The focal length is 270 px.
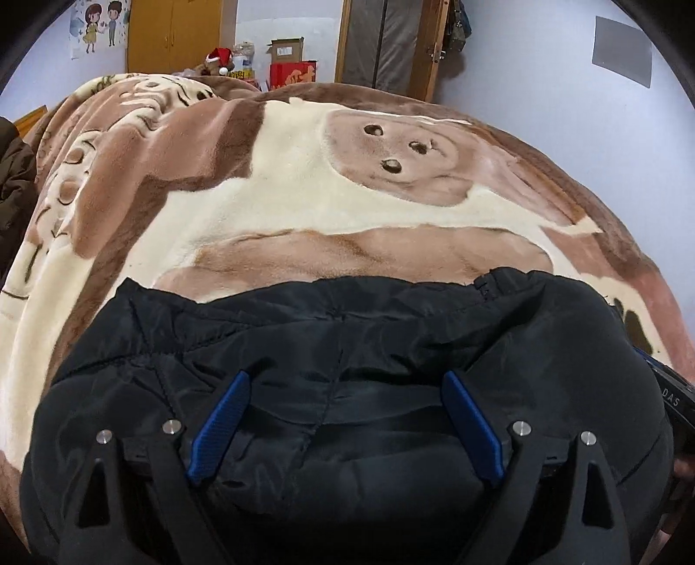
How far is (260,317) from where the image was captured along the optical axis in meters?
0.15

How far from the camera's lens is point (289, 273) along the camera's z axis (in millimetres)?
220

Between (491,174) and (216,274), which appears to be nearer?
(216,274)

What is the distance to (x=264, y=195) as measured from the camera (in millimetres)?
280

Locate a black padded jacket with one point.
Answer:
(347, 347)

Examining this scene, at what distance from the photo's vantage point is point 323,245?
0.24 meters

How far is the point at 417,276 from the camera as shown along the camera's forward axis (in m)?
0.23

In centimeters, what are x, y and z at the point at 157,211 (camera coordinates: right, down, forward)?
(-23.4, -10.9, 26.2)

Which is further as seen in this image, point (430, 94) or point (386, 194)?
point (430, 94)

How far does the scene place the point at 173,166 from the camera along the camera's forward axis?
296mm

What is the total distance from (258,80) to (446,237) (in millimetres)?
2460

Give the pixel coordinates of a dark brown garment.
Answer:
(13, 183)

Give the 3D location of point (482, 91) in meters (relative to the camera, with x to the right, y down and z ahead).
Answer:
(1.060, -1.581, 1.370)

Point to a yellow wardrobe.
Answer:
(182, 34)

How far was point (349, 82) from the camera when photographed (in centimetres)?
208.3

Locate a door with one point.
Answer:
(391,44)

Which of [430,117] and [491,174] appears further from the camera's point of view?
[430,117]

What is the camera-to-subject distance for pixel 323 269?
225 mm

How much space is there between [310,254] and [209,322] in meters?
0.12

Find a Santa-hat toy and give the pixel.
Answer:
[219,59]

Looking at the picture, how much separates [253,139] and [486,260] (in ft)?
1.18

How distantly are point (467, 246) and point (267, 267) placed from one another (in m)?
0.20
